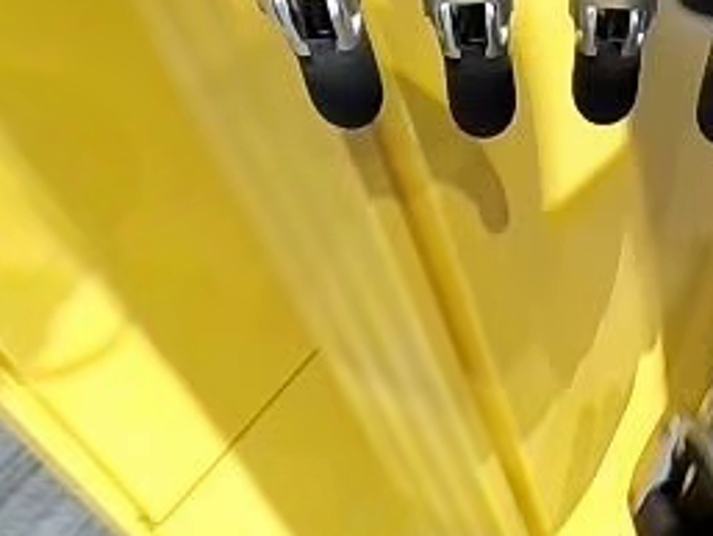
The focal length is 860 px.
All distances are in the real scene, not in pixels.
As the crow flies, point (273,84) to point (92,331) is 0.416 metres.
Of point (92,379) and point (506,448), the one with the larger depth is point (92,379).
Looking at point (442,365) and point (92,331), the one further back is point (92,331).
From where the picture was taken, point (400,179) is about 0.210 metres away.
